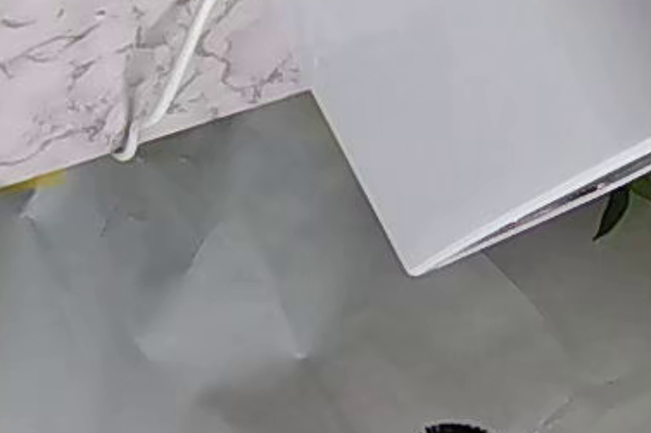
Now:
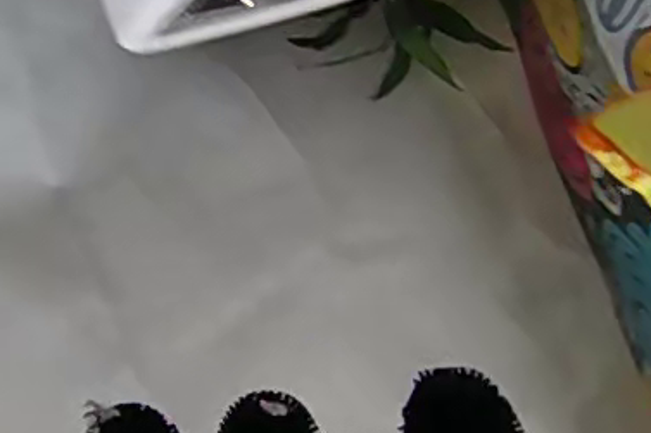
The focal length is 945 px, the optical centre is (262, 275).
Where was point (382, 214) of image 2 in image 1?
[623, 351]
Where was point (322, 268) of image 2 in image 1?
[569, 412]
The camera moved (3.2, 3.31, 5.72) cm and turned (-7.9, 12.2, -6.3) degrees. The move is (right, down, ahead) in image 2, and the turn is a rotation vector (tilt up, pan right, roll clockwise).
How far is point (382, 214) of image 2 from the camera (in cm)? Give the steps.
Match in image 1: (623, 351)
Lens distortion: small
With the camera's turn undone = (623, 351) rotated by (7.9, -12.2, 6.3) degrees = (403, 246)
Disparity in y = 246 - 214 = 32 px
Pixels from centre = 246 - 275 = -29 px
Depth = (focal length * move down - pixels from centre * move ahead) / disparity = (945 * 3.31 - (-29) * 5.72) / 32 = (3127.95 - (-165.88)) / 32 = 3293.83 / 32 = 102.9 cm
